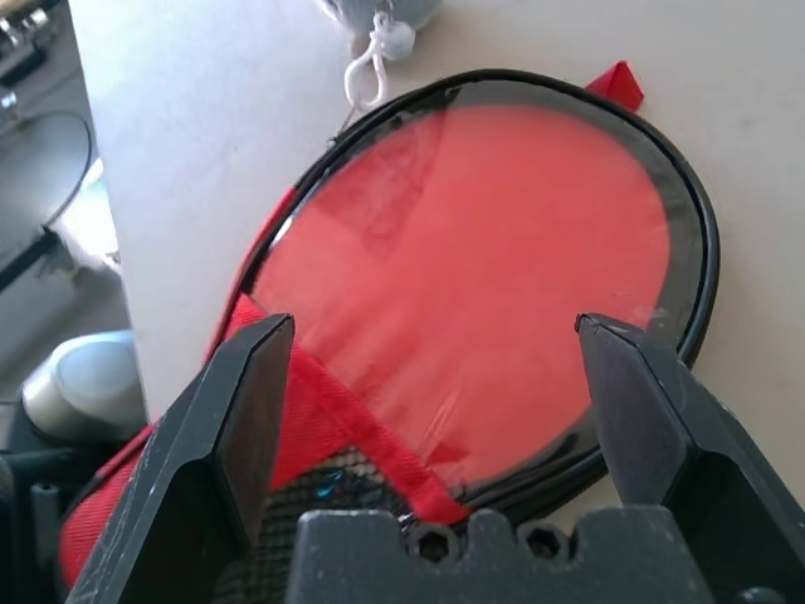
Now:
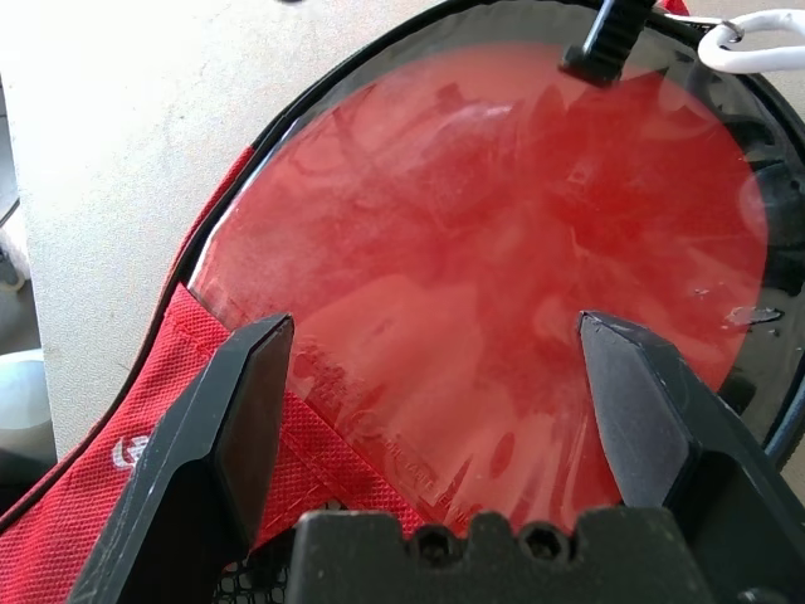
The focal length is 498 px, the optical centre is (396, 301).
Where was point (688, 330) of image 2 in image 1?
hidden
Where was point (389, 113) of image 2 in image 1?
[400, 152]
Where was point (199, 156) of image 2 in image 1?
[252, 181]
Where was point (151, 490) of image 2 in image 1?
on the gripper
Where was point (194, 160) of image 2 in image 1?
[248, 184]
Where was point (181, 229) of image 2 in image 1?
[240, 239]
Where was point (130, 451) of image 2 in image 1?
hidden
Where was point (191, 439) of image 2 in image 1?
on the gripper
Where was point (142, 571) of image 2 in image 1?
on the gripper
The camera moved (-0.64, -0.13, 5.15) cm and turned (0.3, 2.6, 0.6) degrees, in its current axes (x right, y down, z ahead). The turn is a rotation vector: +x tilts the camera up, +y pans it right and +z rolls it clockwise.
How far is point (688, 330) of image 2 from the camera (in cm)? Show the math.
In image 1: hidden, so can't triangulate
Depth ~ 12.4 cm
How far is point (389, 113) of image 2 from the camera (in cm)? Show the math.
In image 1: (400, 152)
Lens distortion: small
With the camera's turn undone = (400, 152) rotated by (-0.3, -2.6, -0.6) degrees = (376, 155)
Disparity in y = 155 - 113 = 42 px
Pixels from centre = 155 - 301 = -146 px
Depth = (focal length * move down - pixels from centre * move ahead) / disparity = (498 * (-0.13) - (-146) * 5.15) / 42 = (-64.74 - (-751.9)) / 42 = 687.16 / 42 = 16.4 cm
